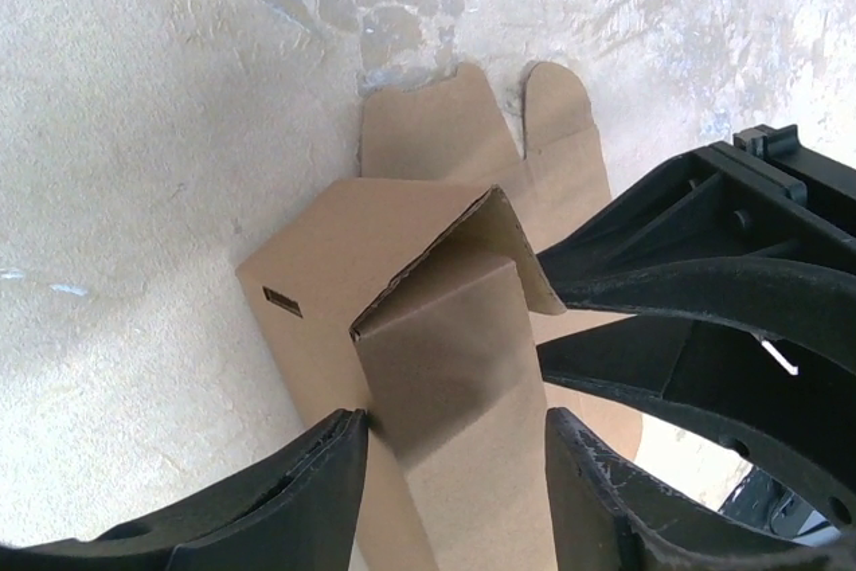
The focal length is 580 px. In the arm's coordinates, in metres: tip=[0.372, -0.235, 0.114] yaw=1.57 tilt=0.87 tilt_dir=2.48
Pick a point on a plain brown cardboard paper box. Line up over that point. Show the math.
Plain brown cardboard paper box: at (394, 285)
Spot straight below the gripper: (448, 418)
Offset right in the picture: about -0.015 m
Offset up in the picture: about 0.035 m
Picture right, in the arm's axes = (cos(yaw), sin(yaw)) = (cos(1.57), sin(1.57)) = (0.001, 1.000)
Picture up, in the arm's axes = (-sin(yaw), cos(yaw)) = (-1.000, 0.001)
Move = offset right * picture right + offset up * picture up = -0.015 * (0.001, 1.000) + 0.035 * (-1.000, 0.001) = (-0.035, -0.015) m
New position = tip + move = (0.372, -0.235) + (-0.035, -0.015) = (0.337, -0.250) m
Length of the move = sqrt((-0.035)^2 + (-0.015)^2) = 0.038 m
Already lined up (within 0.02 m)? 0.038 >= 0.02, so no
